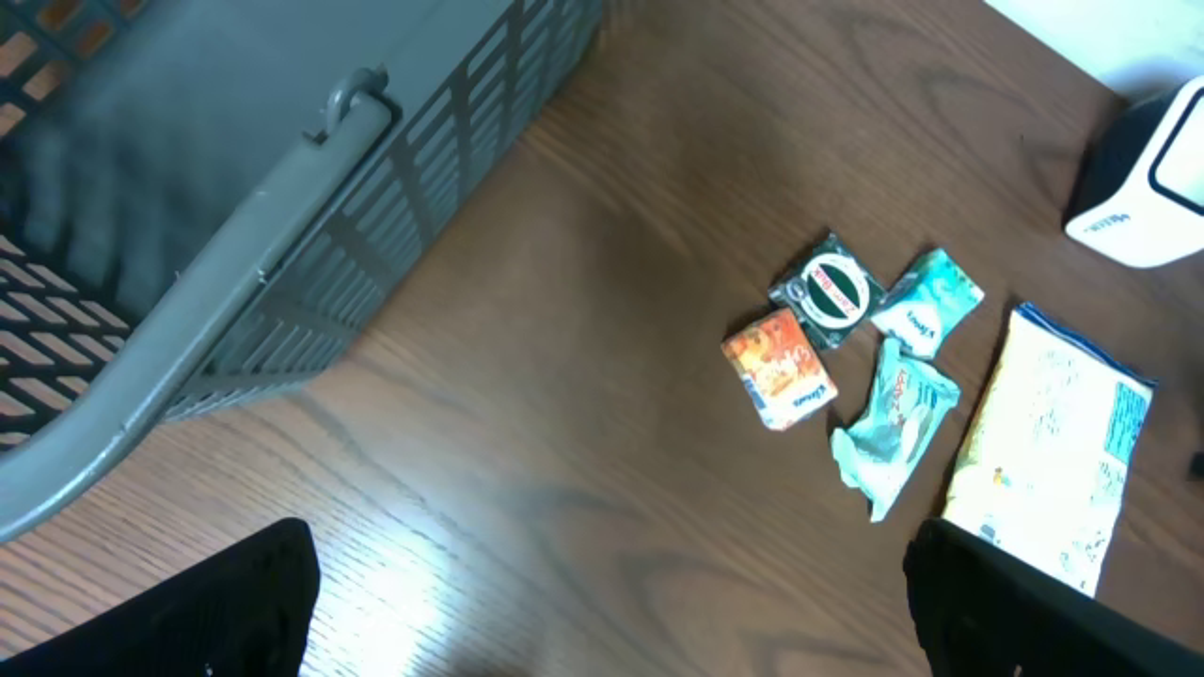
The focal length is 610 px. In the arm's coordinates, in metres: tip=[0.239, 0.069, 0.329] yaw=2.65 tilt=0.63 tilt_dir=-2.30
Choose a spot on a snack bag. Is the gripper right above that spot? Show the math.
Snack bag: pixel (772, 354)
Spot straight below the gripper: (520, 457)
Error right in the picture ~ 0.172 m
Error up in the picture ~ 0.074 m
Picture right, in the arm's axes = (cos(yaw), sin(yaw)) = (cos(2.65), sin(2.65)) = (-0.882, 0.472)
Picture up, in the arm's axes = (-sin(yaw), cos(yaw)) = (-0.472, -0.882)
Move = error right * picture right + error up * picture up = 0.172 * (-0.882, 0.472) + 0.074 * (-0.472, -0.882) = (-0.187, 0.016) m
Target = tip + move = (0.239, 0.069) + (-0.187, 0.016) = (0.052, 0.085) m
Length of the move = sqrt((-0.187)**2 + 0.016**2) = 0.188 m
Lined up (within 0.02 m)? 0.188 >= 0.02, so no
